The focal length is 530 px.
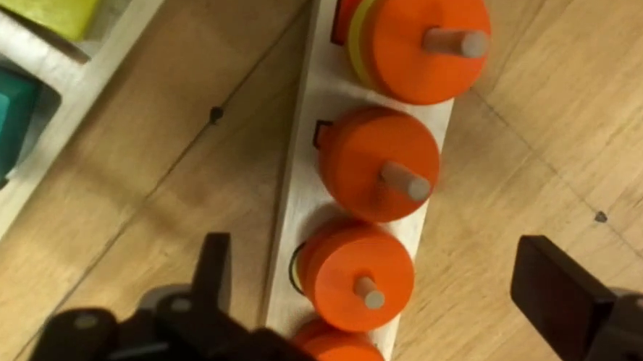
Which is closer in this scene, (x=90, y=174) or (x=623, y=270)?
(x=90, y=174)

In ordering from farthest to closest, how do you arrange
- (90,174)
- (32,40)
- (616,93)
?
1. (616,93)
2. (90,174)
3. (32,40)

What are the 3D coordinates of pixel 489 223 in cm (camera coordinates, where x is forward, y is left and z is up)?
(22.4, -6.8, -1.8)

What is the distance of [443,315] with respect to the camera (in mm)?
232

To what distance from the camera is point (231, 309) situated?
0.208 m

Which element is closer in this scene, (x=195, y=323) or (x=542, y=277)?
(x=195, y=323)

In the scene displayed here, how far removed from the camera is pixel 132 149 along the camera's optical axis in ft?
0.596

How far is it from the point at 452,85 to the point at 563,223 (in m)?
0.109

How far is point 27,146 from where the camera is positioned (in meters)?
0.169

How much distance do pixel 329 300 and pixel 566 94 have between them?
0.405 ft

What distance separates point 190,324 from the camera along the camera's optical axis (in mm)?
107

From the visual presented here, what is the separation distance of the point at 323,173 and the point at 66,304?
10.9 centimetres

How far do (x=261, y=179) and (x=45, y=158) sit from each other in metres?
0.074

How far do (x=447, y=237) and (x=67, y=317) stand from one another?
0.157m

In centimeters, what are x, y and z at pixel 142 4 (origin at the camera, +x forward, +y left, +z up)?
(15.8, 5.5, 5.4)

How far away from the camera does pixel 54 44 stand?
0.158 metres

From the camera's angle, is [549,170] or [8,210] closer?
[8,210]

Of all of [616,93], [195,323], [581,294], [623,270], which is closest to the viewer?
[195,323]

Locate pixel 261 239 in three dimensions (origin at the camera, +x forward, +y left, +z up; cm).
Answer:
(20.3, 2.3, -2.3)

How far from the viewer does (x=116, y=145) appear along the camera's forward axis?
0.180 m

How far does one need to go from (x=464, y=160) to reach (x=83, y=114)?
141mm

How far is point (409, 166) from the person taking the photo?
17.1 centimetres

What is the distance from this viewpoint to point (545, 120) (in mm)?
216
